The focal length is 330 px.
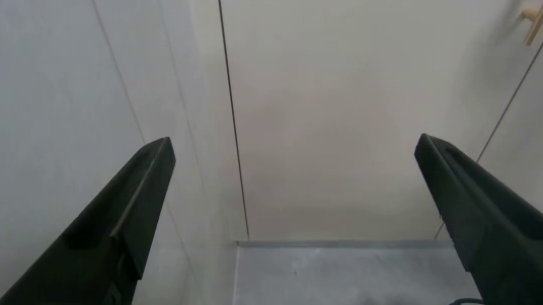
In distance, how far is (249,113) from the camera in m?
0.470

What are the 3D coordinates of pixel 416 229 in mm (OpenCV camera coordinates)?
(307, 163, 686)

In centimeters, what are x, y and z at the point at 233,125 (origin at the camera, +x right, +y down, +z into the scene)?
(-5.6, -4.0, 48.7)

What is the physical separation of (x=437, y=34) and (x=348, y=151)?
0.671 feet

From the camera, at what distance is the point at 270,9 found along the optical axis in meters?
0.374

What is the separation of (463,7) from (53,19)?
39.6cm

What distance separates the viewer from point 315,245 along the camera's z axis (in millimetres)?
765

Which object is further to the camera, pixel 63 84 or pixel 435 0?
pixel 435 0

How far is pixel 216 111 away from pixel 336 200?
287 mm

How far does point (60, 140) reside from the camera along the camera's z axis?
0.145 m

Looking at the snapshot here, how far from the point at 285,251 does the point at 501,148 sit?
47.5 cm

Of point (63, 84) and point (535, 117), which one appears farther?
point (535, 117)

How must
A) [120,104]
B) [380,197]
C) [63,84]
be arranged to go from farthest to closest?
[380,197] → [120,104] → [63,84]

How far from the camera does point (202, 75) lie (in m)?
0.425

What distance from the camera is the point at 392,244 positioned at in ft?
2.539

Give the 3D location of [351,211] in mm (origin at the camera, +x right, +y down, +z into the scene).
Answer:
(156, 115, 641)

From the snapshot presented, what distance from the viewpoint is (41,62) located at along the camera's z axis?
0.133 metres

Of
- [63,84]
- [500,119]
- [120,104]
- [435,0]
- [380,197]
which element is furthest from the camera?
[380,197]

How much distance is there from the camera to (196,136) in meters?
0.394

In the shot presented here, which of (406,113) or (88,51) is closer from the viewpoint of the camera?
(88,51)

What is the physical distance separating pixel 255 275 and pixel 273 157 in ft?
1.067

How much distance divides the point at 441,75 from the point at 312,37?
0.179 meters

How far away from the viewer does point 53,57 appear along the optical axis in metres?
0.141
